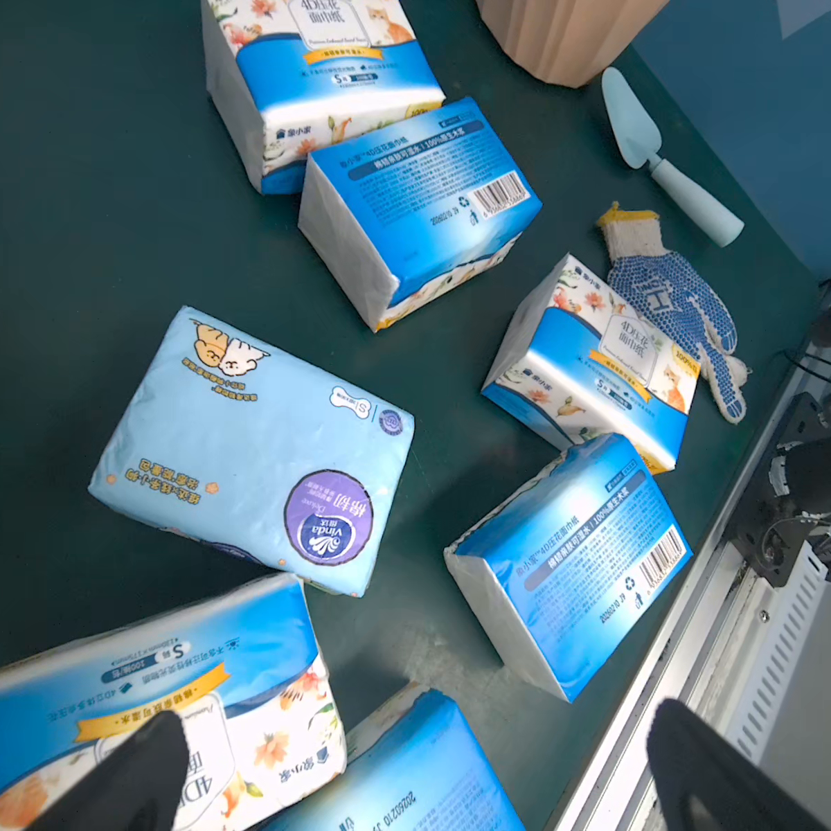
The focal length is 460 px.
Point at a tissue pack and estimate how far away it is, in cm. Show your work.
Position in the image: (421, 203)
Opposite edges: (321, 256), (505, 151)
Size in the image = sqrt((505 - 321)^2 + (256 - 151)^2) = 212 px
Actual size ≈ 14.2 cm
Depth = focal length * actual size / size in the image = 460 * 14.2 / 212 = 30.8 cm
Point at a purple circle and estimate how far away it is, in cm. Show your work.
Position in the image: (329, 506)
Opposite edges: (285, 517), (372, 517)
Size in the image = 372 - 285 = 87 px
Actual size ≈ 4.3 cm
Depth = focal length * actual size / size in the image = 460 * 4.3 / 87 = 22.7 cm
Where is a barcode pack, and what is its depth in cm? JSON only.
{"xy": [573, 555], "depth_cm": 26.4}
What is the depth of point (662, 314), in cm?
42.0
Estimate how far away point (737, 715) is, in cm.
36.7
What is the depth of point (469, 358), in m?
0.351
